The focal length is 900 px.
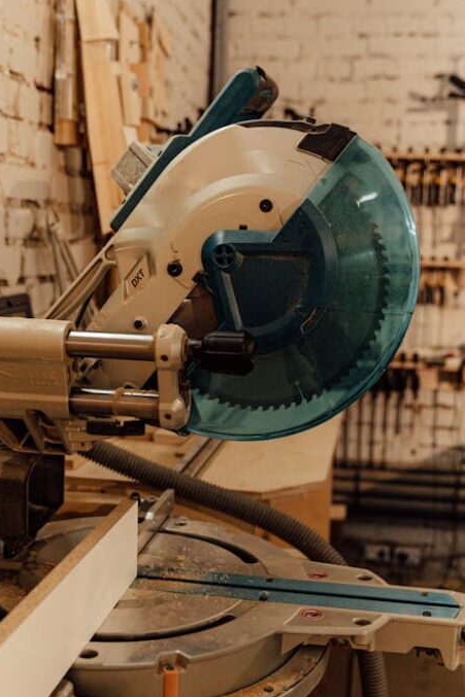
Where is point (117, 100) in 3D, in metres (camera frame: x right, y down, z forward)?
(-0.31, -0.66, 2.41)

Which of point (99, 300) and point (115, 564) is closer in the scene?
point (115, 564)

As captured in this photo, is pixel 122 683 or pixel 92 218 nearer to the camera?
pixel 122 683

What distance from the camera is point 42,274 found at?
237 cm

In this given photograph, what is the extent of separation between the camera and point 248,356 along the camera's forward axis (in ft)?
3.44

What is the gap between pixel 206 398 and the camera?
125 centimetres

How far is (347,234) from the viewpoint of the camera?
46.7 inches

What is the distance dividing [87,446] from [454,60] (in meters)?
3.53

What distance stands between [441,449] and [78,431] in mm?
3424

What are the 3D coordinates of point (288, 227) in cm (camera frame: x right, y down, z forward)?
(7, -16, 116)

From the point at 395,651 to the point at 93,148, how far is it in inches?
65.6

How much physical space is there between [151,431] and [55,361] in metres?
1.32

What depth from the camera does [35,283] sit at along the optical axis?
91.6 inches

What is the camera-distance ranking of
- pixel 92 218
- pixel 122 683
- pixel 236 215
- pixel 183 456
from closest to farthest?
pixel 122 683 < pixel 236 215 < pixel 183 456 < pixel 92 218

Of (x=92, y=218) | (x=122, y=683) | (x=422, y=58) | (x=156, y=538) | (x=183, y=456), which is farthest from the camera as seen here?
(x=422, y=58)

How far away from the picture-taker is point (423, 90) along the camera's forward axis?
4.16m

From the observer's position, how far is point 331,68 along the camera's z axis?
4.22m

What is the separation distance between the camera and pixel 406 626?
1.09 m

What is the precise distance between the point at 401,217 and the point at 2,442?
2.00 feet

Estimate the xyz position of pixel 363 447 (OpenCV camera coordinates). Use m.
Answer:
(0.63, 0.48, 4.32)

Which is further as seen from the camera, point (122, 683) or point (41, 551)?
point (41, 551)

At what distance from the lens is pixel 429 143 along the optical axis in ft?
13.7

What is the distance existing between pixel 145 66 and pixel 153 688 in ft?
7.90
